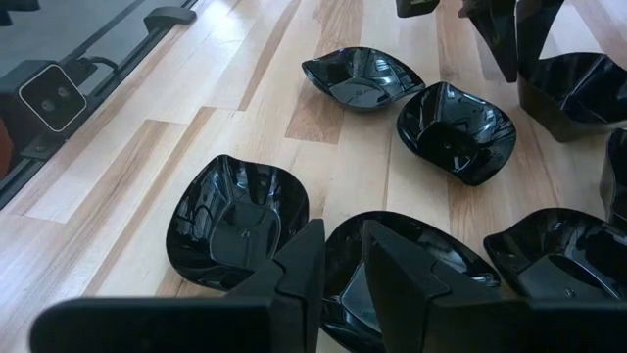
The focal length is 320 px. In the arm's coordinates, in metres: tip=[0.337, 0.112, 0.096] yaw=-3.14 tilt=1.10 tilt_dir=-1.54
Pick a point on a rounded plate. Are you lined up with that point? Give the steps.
Rounded plate: pixel (359, 296)
Going straight down, the gripper lands at: (343, 310)
Offset right in the image ≈ 0.009 m
Offset up in the image ≈ 0.009 m
Image right, in the arm's axes = (cos(yaw), sin(yaw)) = (cos(-3.14), sin(-3.14)) = (-1.000, -0.002)
Image up, in the arm's axes = (-sin(yaw), cos(yaw)) = (0.002, -1.000)
Move = offset right · image right + offset up · image up = 0.009 · (-1.000, -0.002) + 0.009 · (0.002, -1.000) = (-0.009, -0.009) m
Goal = tip + move = (0.337, 0.112) + (-0.009, -0.009) = (0.328, 0.103) m
Length of the move = √((-0.009)² + (-0.009)²) = 0.013 m
Lined up (within 0.02 m)? 0.013 < 0.02, so yes
